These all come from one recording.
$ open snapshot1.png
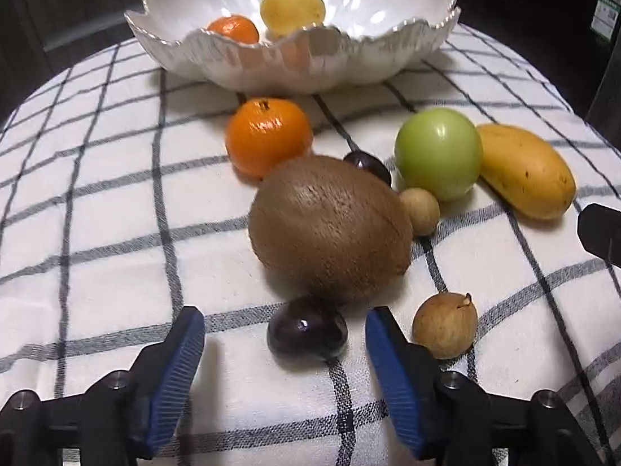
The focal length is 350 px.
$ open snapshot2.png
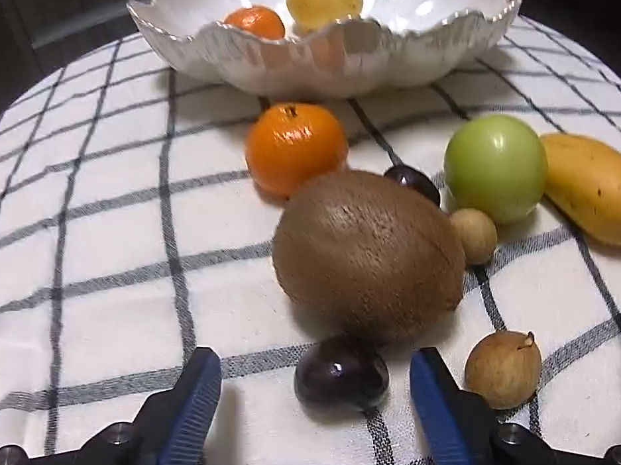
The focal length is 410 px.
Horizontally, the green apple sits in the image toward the right.
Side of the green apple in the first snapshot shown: right.
